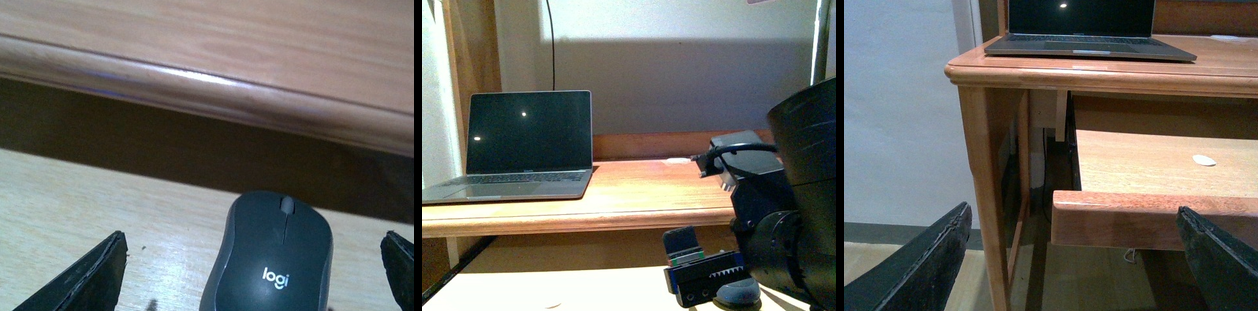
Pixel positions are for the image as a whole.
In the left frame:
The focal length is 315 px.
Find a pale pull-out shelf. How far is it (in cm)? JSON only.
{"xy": [45, 209], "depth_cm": 17.0}
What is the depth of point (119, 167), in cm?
19.5
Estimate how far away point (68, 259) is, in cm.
15.4
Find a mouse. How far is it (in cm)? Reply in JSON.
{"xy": [269, 283], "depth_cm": 13.5}
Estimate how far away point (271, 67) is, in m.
0.153
